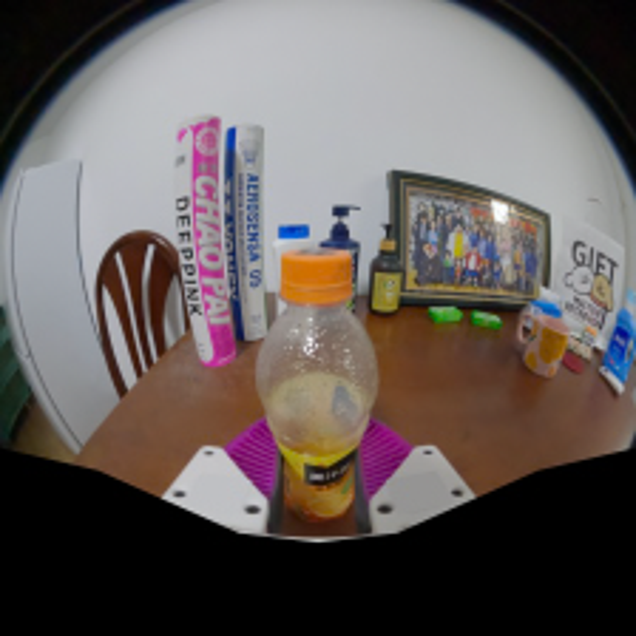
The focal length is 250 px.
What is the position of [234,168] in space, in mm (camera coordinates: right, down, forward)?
(-139, -240, 334)

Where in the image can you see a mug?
[543,339]

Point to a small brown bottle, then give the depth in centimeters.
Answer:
(387, 276), 52.0 centimeters

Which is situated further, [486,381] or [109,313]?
[109,313]

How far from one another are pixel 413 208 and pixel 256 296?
0.449 meters

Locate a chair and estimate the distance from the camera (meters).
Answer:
(132,299), 0.559 meters

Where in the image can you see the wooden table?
[469, 384]

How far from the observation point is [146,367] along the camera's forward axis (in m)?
0.611

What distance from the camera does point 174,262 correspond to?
0.555 metres

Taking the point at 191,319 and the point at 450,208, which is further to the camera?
the point at 450,208

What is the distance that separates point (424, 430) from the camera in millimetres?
262

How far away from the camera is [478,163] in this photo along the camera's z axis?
542 millimetres

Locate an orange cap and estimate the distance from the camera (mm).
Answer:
[313,276], 82 mm

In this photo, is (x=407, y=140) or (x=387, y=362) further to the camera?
(x=407, y=140)

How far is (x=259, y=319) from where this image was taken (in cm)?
44.9

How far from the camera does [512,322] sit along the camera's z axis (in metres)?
0.532

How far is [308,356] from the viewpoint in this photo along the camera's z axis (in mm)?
87

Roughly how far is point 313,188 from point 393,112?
35.8cm

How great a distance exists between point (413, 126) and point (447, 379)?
68.3cm

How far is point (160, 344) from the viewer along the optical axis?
0.622 meters

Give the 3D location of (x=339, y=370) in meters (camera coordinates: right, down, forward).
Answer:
(0.007, 0.019, 0.088)

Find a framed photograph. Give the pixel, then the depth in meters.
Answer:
(469, 237), 0.569 meters

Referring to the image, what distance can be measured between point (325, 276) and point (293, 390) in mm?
42
